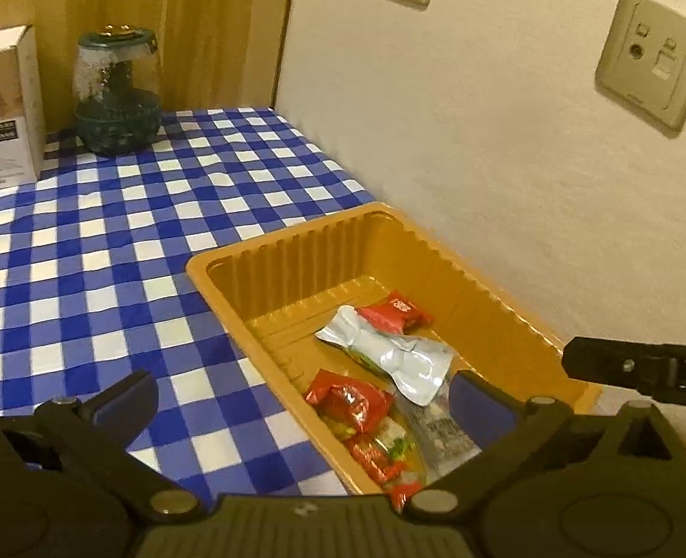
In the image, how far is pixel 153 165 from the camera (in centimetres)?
52.5

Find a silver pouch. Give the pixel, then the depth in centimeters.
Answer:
(390,357), 33.1 centimeters

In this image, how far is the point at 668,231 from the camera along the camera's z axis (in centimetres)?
27.4

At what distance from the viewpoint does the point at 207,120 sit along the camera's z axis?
0.65 m

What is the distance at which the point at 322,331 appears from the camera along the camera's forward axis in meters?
0.37

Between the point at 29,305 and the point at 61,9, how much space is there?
420 millimetres

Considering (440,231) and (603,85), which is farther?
(440,231)

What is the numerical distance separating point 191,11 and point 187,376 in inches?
21.08

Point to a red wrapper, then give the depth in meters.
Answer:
(346, 398), 0.291 meters

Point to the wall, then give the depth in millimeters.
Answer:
(524, 156), 375 millimeters

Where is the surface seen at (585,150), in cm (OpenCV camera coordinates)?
(20.3, -10.4, 32.1)

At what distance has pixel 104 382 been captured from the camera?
290mm

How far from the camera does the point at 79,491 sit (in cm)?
5.5

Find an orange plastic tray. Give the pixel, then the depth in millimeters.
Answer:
(256, 260), 347 millimeters

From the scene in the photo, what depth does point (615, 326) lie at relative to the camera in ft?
1.08

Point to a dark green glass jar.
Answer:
(115,93)

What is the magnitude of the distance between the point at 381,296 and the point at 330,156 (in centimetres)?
29.2

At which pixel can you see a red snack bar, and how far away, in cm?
[395, 310], 37.4 cm

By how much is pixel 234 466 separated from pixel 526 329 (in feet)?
0.80

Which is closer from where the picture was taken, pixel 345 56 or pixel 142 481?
pixel 142 481

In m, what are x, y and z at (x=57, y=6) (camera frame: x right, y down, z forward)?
(-0.379, -0.370, 0.427)

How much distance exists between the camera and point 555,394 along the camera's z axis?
12.84 inches

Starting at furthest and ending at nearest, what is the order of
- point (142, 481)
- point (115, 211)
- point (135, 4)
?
point (135, 4) → point (115, 211) → point (142, 481)
